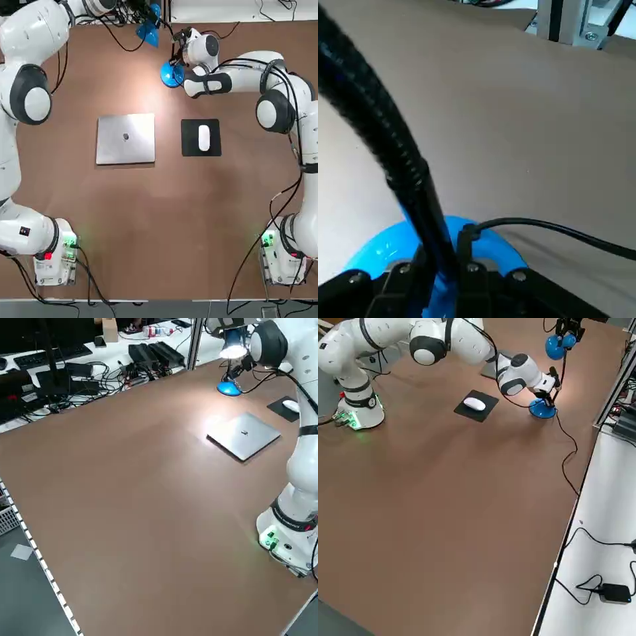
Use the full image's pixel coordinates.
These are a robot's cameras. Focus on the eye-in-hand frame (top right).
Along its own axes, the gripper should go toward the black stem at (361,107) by 1 centimeter to the left and 7 centimeters up.
